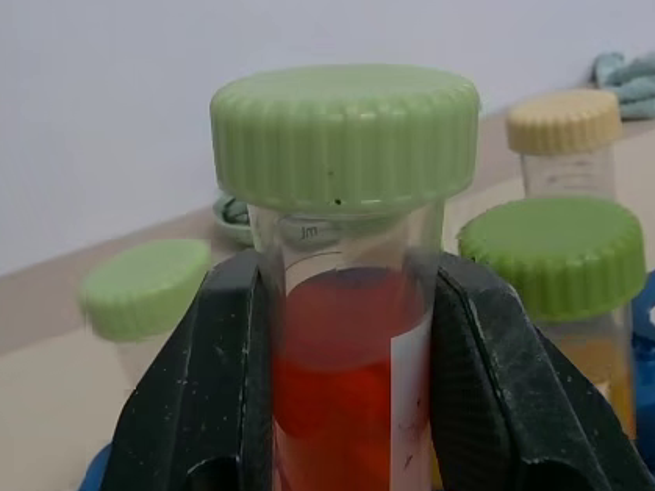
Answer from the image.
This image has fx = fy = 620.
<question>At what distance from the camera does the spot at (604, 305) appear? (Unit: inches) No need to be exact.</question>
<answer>4 in</answer>
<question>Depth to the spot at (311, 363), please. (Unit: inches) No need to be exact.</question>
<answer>3 in</answer>
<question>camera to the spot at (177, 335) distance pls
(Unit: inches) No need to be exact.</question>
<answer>3 in</answer>
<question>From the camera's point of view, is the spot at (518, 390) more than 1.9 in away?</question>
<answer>Yes</answer>
